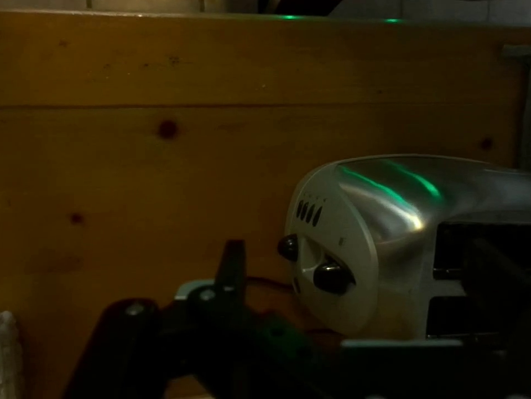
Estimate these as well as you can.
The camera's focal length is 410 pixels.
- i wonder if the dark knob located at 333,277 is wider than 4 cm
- No
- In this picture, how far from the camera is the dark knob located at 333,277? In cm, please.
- Close to 27.2 cm.
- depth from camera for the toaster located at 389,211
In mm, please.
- Somewhere near 273 mm.
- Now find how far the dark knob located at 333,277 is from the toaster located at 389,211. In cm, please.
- Just about 5.9 cm.
